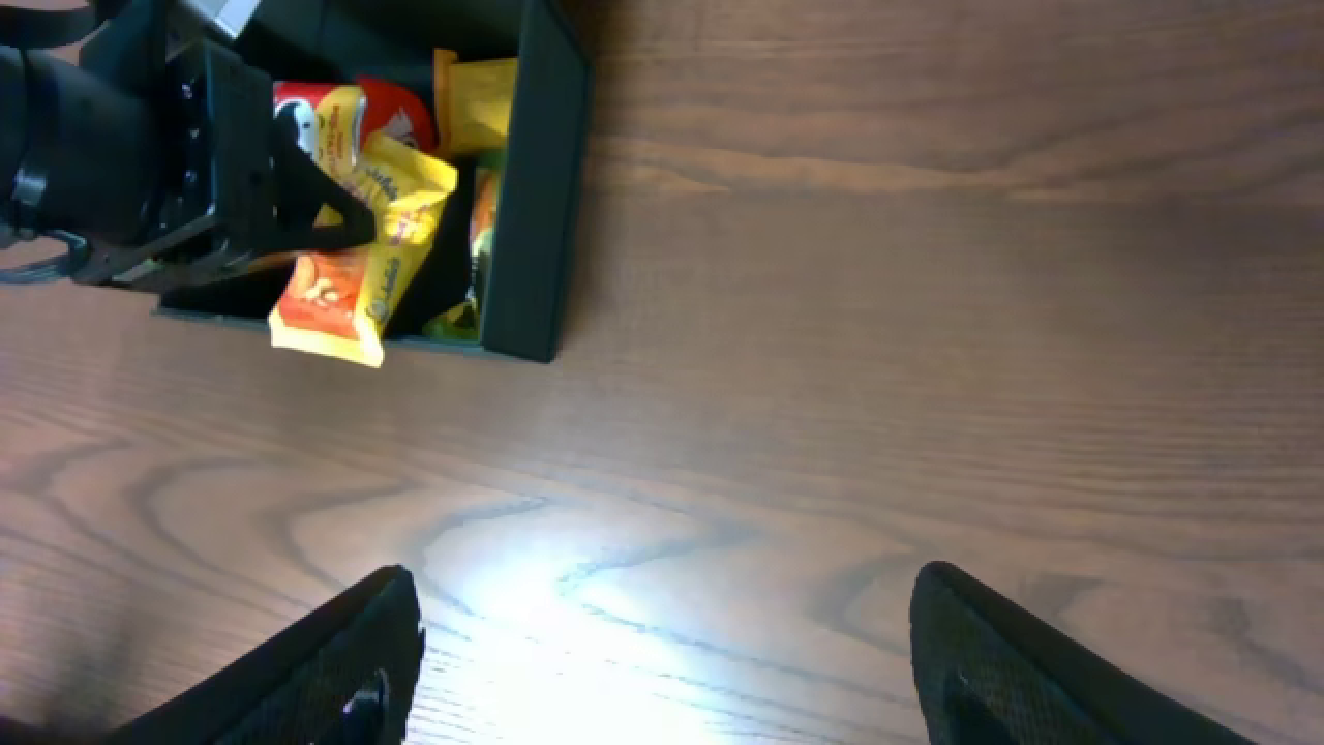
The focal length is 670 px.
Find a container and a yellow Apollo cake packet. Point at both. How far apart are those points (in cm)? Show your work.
Container: at (342, 40), depth ~ 38.8 cm
Yellow Apollo cake packet: at (346, 286), depth ~ 31.2 cm
Difference across the image ~ 15.8 cm
Depth difference = 38.8 - 31.2 = 7.6 cm
Distance = sqrt(difference across the image**2 + depth difference**2) = sqrt(15.8**2 + 7.6**2) = 17.5 cm
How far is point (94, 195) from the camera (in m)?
0.22
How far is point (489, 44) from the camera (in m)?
0.38
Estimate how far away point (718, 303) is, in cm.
36.4
